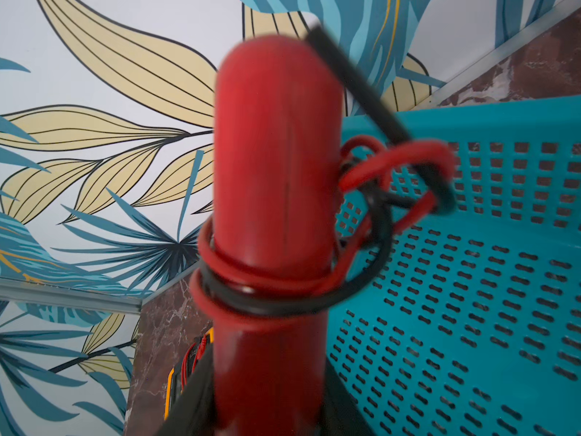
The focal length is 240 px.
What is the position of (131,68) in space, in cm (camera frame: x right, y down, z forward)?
(-16.0, -14.0, 22.6)

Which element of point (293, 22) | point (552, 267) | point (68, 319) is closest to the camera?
point (552, 267)

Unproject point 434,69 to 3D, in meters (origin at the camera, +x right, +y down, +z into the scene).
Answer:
(0.160, -0.157, 0.297)

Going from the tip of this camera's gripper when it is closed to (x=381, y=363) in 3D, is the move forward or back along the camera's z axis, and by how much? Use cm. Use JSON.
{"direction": "forward", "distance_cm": 14.0}

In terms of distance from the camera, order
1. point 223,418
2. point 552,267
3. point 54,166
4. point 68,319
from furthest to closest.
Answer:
point 68,319 > point 54,166 > point 552,267 > point 223,418

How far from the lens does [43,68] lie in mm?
207

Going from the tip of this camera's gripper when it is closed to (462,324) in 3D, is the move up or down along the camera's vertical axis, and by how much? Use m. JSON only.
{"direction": "down", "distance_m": 0.029}

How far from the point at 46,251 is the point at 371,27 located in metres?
0.601

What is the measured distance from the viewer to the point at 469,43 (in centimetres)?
28.3

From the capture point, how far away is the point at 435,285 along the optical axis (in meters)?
0.231

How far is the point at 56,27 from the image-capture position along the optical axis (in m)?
0.188

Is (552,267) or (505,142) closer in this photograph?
(505,142)

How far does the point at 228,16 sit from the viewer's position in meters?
0.215

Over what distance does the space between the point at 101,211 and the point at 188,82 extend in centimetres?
25.5

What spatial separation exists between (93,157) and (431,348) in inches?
16.36

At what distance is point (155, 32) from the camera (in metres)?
0.209

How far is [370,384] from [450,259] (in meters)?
0.127

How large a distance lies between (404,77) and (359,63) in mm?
61

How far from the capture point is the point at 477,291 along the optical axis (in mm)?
214

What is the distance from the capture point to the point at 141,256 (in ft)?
1.557

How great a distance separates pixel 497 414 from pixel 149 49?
0.390 meters

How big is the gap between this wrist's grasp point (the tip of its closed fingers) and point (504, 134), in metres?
0.169

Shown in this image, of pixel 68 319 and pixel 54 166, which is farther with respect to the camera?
pixel 68 319

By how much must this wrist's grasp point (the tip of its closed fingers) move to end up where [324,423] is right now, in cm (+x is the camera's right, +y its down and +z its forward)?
(2.0, 0.4, -2.4)

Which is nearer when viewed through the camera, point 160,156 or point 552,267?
point 552,267

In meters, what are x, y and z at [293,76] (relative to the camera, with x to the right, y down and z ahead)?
(0.000, -0.027, 0.050)

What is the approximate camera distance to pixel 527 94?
0.242 metres
